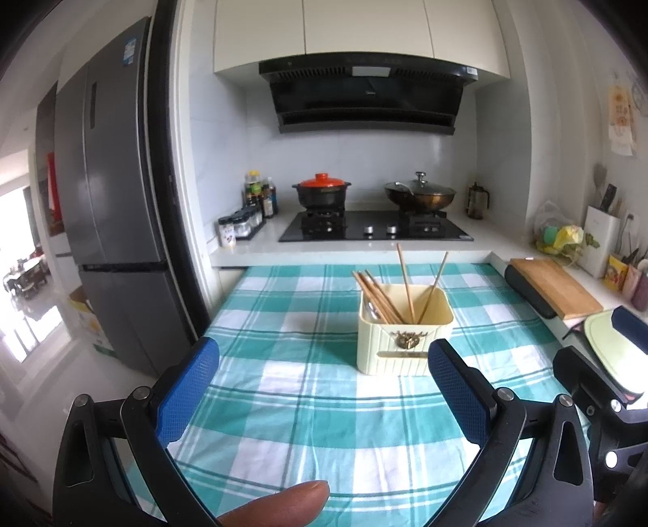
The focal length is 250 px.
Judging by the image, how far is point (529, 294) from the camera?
1.688 ft

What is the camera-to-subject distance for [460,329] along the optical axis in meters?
0.509

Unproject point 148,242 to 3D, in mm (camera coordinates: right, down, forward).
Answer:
(-663, -99, 791)

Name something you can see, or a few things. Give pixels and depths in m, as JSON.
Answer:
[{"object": "checked cloth", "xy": [308, 430], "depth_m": 0.332}]

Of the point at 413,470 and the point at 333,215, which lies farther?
the point at 333,215

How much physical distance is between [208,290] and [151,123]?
643 mm

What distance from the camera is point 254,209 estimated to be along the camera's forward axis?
1.055m

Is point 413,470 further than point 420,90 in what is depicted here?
No

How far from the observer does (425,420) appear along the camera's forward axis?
325 millimetres

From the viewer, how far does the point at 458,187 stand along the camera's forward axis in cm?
119.2

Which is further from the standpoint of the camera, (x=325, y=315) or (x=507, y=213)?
(x=507, y=213)

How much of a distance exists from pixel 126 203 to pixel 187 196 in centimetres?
32.5

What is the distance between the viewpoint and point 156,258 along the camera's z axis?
0.818 metres

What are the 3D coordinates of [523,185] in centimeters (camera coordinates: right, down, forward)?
(83.7, -34.3, 74.2)

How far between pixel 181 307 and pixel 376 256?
785 mm

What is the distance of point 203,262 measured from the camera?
32.19 inches

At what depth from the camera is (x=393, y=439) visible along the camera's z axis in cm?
30.3

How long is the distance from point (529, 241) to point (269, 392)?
1.102 m
